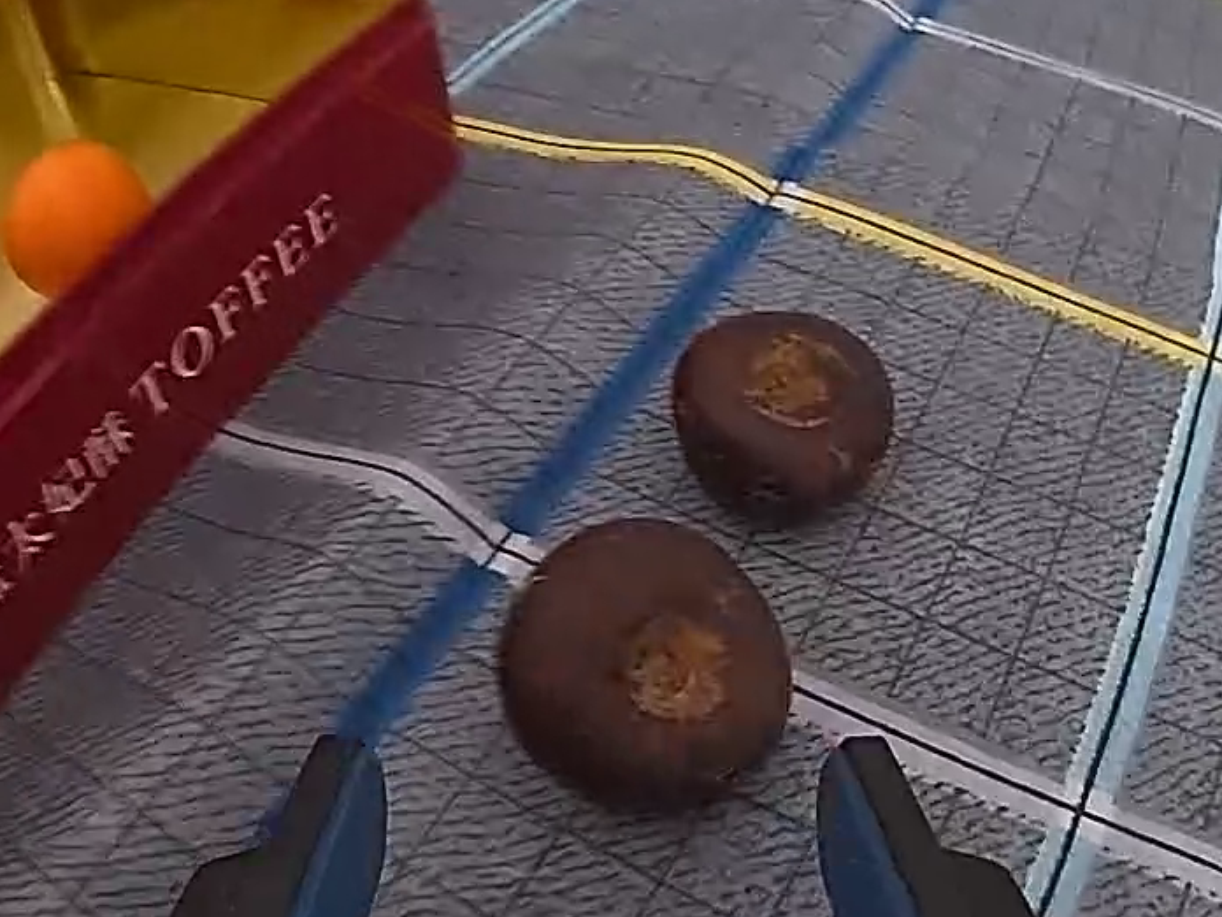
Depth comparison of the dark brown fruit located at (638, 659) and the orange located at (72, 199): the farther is the orange.
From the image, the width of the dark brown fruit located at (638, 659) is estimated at 3.8 centimeters.
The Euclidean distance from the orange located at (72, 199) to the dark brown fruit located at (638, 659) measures 16.9 centimeters.
